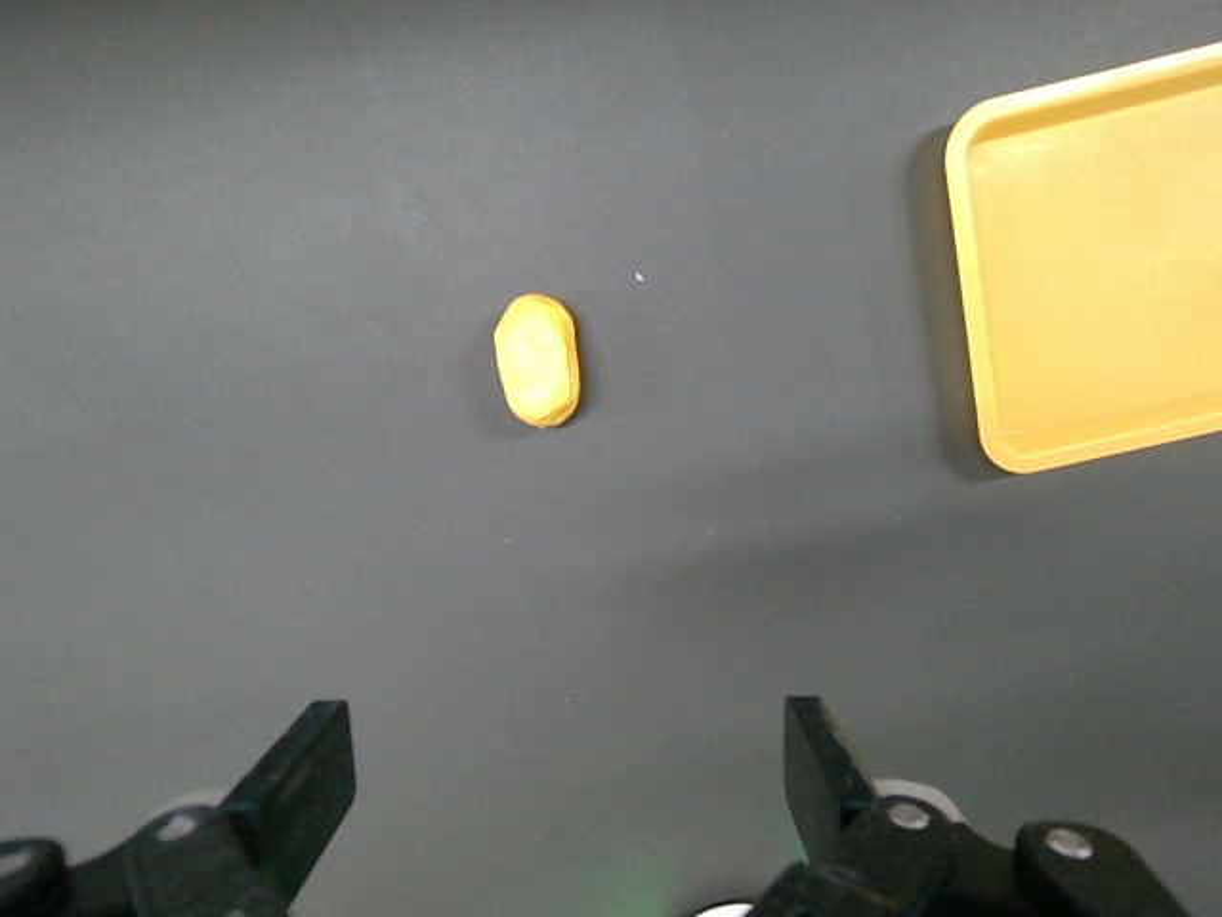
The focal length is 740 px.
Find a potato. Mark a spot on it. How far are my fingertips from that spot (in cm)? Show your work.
Where the fingertips would meet: pixel (570, 746), depth ≈ 16.4 cm
Potato: pixel (537, 360), depth ≈ 50.4 cm
Forward = object depth - fingertip depth = 50.4 - 16.4 = 34.0 cm
Right of the fingertips ≈ -4.4 cm
Down from the fingertips ≈ -13.5 cm
Distance = √(forward² + right² + down²) = √(34.0² + (-4.4)² + (-13.5)²) = 36.8 cm
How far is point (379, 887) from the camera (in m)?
0.65
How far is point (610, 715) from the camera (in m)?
0.62
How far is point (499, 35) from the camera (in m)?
0.51
